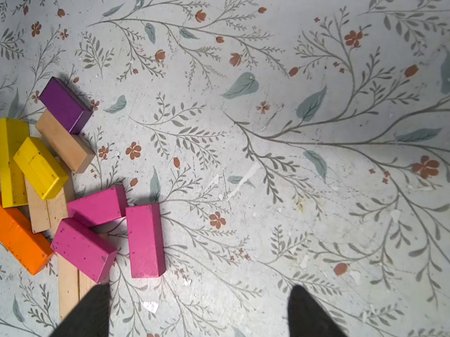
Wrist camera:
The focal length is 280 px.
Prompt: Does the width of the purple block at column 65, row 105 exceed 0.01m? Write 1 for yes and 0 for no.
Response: 1

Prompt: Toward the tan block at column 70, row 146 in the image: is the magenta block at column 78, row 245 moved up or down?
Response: up

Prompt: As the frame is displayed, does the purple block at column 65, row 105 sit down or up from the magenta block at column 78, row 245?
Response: up

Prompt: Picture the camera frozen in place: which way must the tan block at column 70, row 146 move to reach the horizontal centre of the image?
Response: right

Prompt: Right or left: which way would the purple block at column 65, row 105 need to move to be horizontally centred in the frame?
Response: right

